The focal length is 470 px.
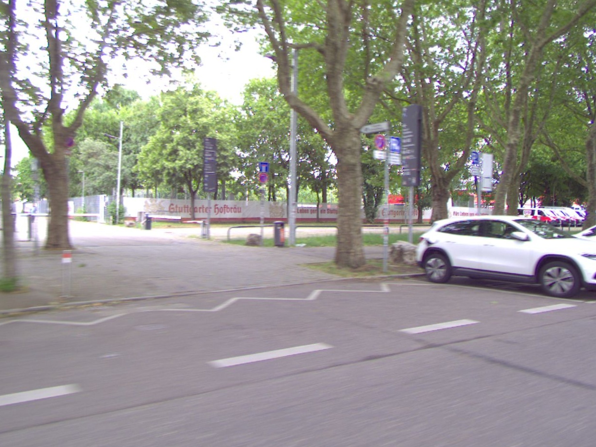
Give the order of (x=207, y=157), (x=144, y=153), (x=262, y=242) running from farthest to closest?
(x=144, y=153) > (x=207, y=157) > (x=262, y=242)

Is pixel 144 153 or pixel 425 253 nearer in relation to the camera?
pixel 425 253

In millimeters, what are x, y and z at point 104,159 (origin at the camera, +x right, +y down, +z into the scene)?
(-18773, -5926, 43690)

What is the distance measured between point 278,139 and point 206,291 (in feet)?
114

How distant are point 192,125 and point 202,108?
1.64m

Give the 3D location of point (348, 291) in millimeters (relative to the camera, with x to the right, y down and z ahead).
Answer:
(992, 1315, 9771)

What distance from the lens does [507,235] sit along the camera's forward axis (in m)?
10.9

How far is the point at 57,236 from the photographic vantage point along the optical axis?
50.1 ft

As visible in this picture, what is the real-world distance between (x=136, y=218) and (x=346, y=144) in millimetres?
30206

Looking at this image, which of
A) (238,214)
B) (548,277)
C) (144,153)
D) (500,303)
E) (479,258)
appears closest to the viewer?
(500,303)

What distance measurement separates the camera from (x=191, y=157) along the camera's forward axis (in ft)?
122

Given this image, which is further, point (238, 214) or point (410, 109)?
point (238, 214)

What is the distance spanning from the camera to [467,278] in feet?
39.8

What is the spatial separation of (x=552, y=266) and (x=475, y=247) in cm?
158

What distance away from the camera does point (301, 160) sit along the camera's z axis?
50.6 meters

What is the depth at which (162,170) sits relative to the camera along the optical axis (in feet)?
128

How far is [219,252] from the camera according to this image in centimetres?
1618

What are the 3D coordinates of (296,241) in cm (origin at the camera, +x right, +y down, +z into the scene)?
(-11, 75, 2150)

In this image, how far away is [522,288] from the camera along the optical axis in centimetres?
1072

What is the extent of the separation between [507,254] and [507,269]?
0.30 metres

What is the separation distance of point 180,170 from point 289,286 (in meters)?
30.0

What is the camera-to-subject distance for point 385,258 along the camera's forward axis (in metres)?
16.2

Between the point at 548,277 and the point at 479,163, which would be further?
the point at 479,163
